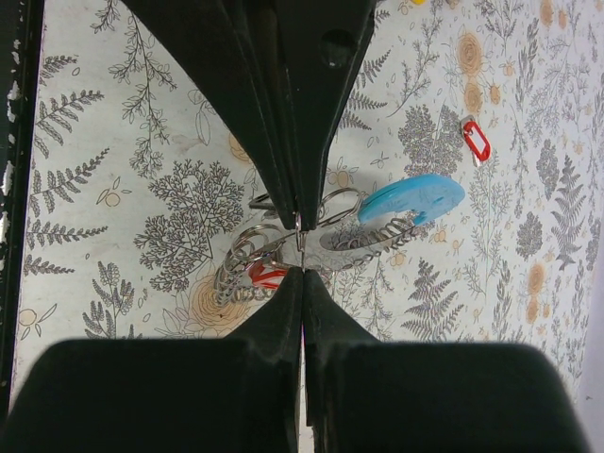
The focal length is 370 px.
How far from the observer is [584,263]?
538 millimetres

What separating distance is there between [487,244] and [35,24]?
0.413 m

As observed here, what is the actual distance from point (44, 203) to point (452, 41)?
1.154 feet

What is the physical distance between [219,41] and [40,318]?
0.614 ft

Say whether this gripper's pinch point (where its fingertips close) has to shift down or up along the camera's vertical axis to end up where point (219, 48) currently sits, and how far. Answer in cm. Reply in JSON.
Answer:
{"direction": "up", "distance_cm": 5.7}

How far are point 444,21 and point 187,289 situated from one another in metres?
0.321

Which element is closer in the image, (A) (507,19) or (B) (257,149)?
(B) (257,149)

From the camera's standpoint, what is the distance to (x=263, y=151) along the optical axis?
106 millimetres

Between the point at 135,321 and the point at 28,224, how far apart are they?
0.076 meters

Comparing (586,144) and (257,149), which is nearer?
(257,149)

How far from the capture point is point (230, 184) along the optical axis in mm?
240

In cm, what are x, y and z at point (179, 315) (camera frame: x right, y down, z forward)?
(-7.8, 5.3, 22.9)

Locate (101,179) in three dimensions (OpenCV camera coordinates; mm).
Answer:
(-111, -28, 200)

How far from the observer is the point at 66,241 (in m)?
0.194

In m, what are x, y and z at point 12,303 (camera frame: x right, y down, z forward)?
(-0.147, 0.037, 0.184)

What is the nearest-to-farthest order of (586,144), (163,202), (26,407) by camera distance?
1. (26,407)
2. (163,202)
3. (586,144)

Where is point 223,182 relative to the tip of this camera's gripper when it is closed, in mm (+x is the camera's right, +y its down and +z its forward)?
(-52, -49, 87)

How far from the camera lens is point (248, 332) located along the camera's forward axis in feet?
0.272

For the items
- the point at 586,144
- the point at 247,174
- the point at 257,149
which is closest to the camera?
the point at 257,149

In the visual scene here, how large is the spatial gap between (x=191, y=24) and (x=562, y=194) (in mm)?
550

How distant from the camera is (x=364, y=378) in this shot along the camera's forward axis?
0.032 m

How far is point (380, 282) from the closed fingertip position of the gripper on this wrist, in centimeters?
18.4

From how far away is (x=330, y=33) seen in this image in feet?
0.239

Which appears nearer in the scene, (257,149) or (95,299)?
(257,149)

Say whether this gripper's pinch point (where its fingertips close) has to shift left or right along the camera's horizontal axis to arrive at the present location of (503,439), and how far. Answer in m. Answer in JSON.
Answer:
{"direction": "right", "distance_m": 0.017}

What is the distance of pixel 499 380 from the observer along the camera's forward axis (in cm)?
3.2

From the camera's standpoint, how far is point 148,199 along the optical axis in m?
0.214
